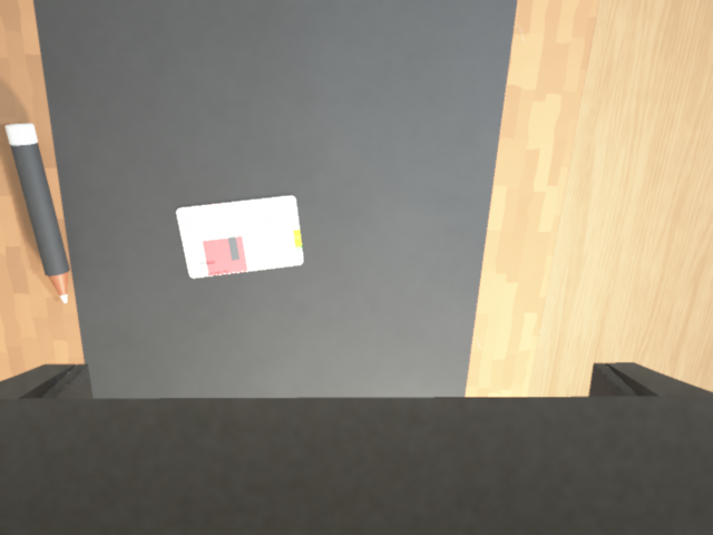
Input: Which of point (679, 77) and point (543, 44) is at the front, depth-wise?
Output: point (543, 44)
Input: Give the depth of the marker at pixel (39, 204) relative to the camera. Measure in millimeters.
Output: 350
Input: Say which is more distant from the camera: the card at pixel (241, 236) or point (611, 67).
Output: point (611, 67)
